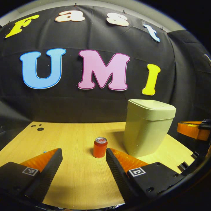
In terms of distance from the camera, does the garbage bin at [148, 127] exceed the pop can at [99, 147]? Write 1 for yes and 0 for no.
0
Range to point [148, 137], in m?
0.330
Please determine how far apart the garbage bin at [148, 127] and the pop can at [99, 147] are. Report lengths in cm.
21.7
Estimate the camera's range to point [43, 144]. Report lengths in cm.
40.2
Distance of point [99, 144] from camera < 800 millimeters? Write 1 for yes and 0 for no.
1
